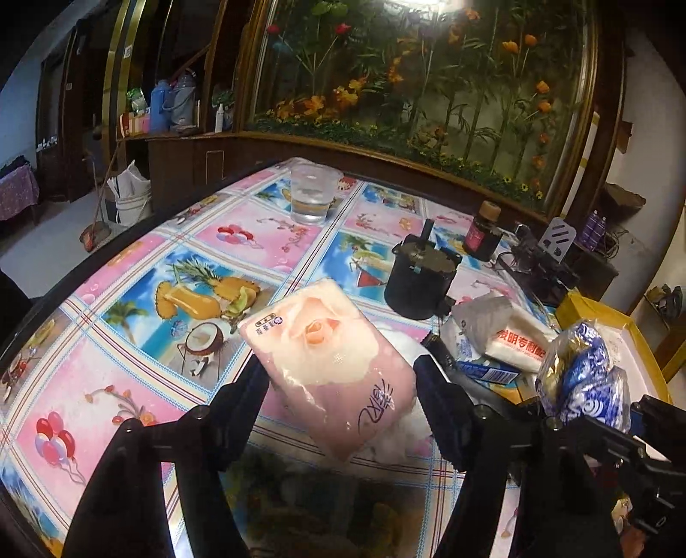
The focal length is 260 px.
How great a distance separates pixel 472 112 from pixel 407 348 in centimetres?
138.1

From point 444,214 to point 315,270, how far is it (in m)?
0.389

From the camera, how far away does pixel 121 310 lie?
17.0 centimetres

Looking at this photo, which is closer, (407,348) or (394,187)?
(407,348)

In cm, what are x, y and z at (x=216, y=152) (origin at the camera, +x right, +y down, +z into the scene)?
(-68.8, -75.0, 119.5)

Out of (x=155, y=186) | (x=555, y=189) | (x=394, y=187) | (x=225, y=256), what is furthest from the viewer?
(x=155, y=186)

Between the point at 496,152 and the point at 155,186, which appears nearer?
the point at 496,152

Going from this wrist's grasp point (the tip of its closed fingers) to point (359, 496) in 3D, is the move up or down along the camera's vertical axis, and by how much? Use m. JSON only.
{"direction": "down", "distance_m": 0.085}

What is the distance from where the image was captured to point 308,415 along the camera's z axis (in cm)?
9.4

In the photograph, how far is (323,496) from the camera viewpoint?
0.378ft

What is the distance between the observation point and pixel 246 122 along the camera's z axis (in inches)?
46.61

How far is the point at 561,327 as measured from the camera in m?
0.293

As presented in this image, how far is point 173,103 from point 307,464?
175.8cm

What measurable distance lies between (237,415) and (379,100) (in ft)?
4.517

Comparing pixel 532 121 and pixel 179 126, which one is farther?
pixel 179 126

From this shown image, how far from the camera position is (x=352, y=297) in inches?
10.21

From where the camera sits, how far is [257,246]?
11.55 inches

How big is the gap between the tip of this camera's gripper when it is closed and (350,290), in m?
0.141

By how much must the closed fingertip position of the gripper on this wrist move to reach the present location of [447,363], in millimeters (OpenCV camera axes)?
(75, 18, 41)

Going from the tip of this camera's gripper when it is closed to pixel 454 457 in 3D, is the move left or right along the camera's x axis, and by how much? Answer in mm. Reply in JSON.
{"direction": "right", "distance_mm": 35}

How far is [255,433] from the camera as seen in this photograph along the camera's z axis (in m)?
0.138

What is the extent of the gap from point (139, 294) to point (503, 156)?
1546mm

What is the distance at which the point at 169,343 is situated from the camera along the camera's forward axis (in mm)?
168

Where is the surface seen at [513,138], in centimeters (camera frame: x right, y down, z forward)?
(90.7, -79.4, 100.4)

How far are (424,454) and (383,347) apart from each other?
95 mm

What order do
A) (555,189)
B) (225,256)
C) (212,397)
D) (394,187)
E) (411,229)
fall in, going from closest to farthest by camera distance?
(212,397) → (225,256) → (411,229) → (394,187) → (555,189)

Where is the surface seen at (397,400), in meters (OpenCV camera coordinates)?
(0.024, 0.047, 0.103)
